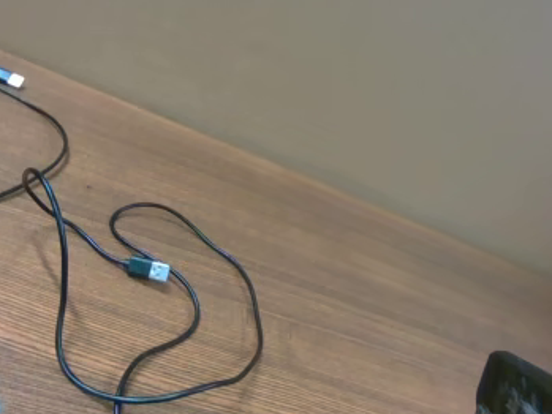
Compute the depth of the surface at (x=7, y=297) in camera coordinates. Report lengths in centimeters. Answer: 29.7 centimeters
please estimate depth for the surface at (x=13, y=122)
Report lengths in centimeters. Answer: 44.8 centimeters
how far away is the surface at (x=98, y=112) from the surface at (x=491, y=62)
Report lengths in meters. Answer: 0.453 meters
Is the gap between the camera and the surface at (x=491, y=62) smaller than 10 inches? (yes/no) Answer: no
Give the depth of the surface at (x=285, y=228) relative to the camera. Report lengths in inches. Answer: 20.7 inches
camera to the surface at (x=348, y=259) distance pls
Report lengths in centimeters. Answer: 53.5 centimeters
